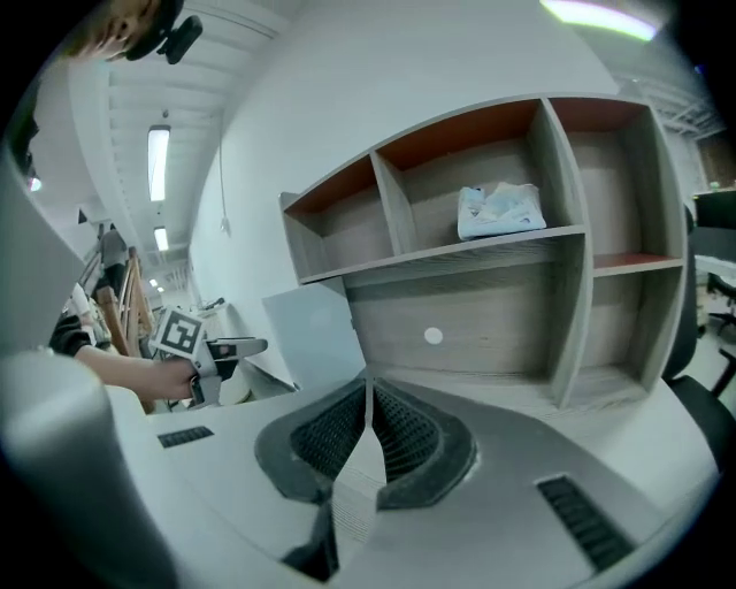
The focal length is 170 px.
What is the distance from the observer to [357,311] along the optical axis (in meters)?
0.571

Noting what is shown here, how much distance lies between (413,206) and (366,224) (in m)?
0.141

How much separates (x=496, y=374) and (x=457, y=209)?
425mm

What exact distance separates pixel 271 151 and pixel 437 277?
2.946ft

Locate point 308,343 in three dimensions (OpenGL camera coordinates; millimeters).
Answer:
(-158, -131, -435)

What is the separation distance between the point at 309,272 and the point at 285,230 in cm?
14.1

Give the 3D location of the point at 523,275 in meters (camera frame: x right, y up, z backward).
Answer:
(0.332, 0.039, -0.301)

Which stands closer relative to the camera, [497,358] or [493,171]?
[493,171]

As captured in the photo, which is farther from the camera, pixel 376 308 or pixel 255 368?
pixel 255 368

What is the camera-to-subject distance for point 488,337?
37.6cm

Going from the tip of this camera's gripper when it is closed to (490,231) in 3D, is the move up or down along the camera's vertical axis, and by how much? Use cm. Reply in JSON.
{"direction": "up", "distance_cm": 14.6}

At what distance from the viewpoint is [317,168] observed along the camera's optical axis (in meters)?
0.508

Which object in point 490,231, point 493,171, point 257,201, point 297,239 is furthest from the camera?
point 257,201

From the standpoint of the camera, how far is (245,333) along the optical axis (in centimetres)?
139.5

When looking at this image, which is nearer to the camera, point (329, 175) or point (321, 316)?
point (329, 175)

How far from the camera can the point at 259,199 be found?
74.6 centimetres

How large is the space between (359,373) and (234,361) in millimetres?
393

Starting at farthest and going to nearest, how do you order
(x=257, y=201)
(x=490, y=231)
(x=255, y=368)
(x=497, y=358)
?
1. (x=255, y=368)
2. (x=257, y=201)
3. (x=497, y=358)
4. (x=490, y=231)

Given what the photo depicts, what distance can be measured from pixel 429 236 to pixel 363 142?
1.089 feet

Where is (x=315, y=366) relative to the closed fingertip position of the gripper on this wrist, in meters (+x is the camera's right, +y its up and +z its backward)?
(-0.139, -0.146, -0.339)

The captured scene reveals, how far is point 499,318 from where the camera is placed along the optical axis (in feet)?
1.156

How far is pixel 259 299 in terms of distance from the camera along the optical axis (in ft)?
3.298

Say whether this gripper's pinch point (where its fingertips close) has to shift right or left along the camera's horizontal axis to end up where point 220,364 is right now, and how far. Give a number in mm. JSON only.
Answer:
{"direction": "left", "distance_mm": 243}

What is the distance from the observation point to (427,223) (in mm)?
385

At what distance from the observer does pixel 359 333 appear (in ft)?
1.950

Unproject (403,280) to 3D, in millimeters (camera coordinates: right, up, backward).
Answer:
(90, 36, -454)

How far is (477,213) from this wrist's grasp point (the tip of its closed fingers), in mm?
298
